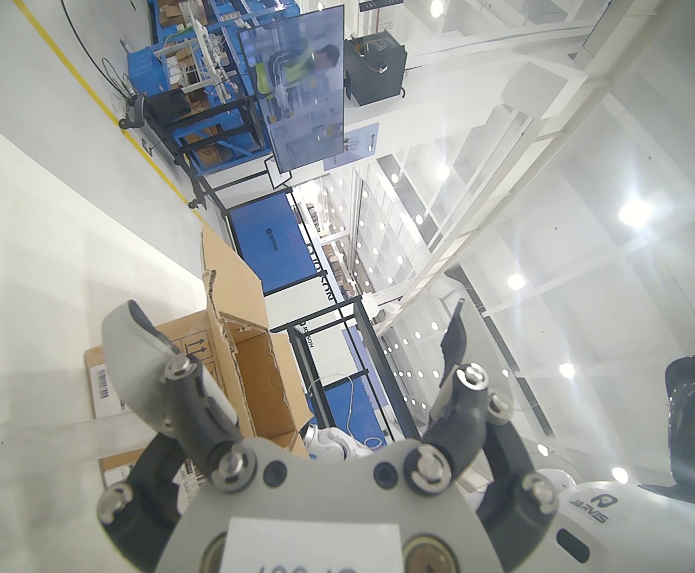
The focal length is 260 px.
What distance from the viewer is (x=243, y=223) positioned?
12.820 feet

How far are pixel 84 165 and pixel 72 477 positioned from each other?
1.788m

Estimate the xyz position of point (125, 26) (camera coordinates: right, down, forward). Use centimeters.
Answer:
(-225.7, -290.0, 248.3)

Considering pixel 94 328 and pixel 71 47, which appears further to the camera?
pixel 71 47

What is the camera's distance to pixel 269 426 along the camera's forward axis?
1.771 ft

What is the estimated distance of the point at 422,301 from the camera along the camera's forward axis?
248.25 inches

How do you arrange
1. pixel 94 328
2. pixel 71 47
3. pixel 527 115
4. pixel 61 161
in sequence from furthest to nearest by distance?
pixel 527 115 → pixel 71 47 → pixel 61 161 → pixel 94 328

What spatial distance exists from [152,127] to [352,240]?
4.422 meters

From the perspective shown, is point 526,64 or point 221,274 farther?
point 526,64

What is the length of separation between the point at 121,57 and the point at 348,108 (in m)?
2.481

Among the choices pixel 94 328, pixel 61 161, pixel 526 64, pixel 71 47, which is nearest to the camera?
pixel 94 328

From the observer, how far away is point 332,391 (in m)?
3.184

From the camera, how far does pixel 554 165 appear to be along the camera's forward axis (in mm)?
4198

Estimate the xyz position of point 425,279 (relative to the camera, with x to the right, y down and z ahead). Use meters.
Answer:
(2.157, -0.276, 5.951)

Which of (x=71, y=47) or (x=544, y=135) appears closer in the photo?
(x=71, y=47)

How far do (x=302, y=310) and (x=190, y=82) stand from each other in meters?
2.811

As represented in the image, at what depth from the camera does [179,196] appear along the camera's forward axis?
2.553 meters

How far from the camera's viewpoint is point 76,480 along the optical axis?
225 mm

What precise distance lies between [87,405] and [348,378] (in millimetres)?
3105

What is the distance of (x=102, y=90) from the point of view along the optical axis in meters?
1.702

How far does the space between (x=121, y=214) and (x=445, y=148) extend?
483.2 cm

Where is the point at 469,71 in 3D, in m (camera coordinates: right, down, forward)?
(1.818, -2.892, 3.231)

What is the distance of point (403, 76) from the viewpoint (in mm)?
3388
